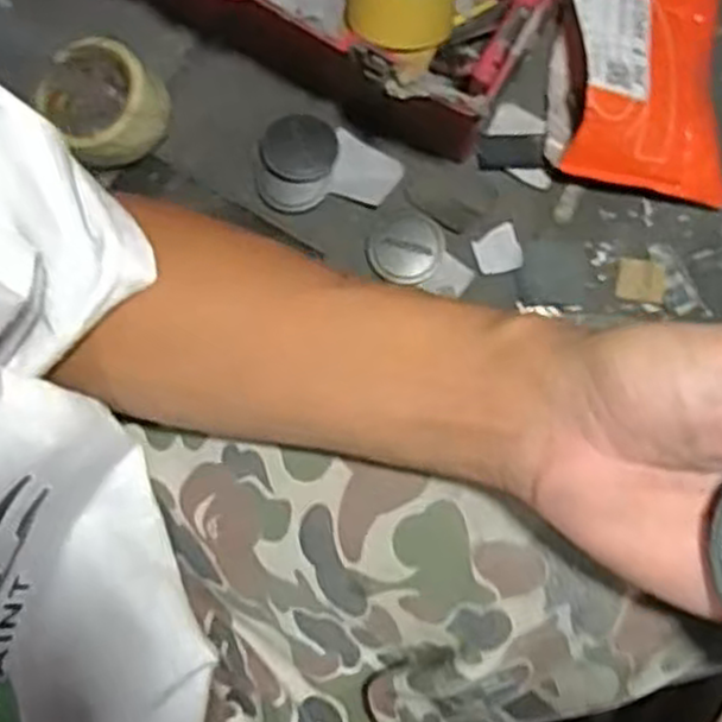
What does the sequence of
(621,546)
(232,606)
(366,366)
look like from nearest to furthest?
(621,546) < (366,366) < (232,606)

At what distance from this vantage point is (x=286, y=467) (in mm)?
355

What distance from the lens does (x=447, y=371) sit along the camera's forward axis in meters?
0.293

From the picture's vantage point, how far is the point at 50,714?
0.365m

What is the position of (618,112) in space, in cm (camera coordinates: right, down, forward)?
(21.3, -20.7, 72.2)

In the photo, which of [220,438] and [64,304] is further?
[220,438]

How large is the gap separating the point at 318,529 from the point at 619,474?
0.133 meters

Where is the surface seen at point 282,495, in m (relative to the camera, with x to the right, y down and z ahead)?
(-0.029, 0.051, 0.356)

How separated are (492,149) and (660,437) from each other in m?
0.595

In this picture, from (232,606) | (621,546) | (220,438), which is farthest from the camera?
(232,606)

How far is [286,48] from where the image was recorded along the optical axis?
0.820m

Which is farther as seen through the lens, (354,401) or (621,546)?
(354,401)

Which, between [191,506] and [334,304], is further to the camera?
[191,506]

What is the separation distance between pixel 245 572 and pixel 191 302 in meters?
0.125

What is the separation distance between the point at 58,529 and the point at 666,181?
0.586 m

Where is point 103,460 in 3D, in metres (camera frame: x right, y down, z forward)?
(-0.098, 0.037, 0.363)

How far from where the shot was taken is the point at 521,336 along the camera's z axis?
0.280 meters

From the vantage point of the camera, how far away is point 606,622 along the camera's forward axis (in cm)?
30.4

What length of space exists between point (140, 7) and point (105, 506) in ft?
2.116

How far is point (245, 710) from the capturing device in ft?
1.446

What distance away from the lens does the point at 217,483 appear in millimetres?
374

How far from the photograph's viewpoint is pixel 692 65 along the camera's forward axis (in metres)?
0.763

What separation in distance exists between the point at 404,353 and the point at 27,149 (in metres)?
0.142
